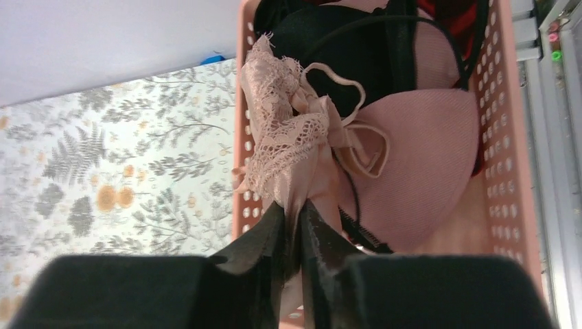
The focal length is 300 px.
The lateral offset of the pale pink lacy bra at pixel (x=287, y=136) from the gripper fingertips is 0.2cm left.
The lateral offset of the pink slatted basket at pixel (x=504, y=172) from the gripper fingertips is 14.3cm right.
In the pointing direction, the distance still to close between the jaws and the pink slatted basket at pixel (x=504, y=172) is 4.4cm.
The axial distance from the jaws to the pale pink lacy bra at pixel (x=287, y=136) is 1.4cm.
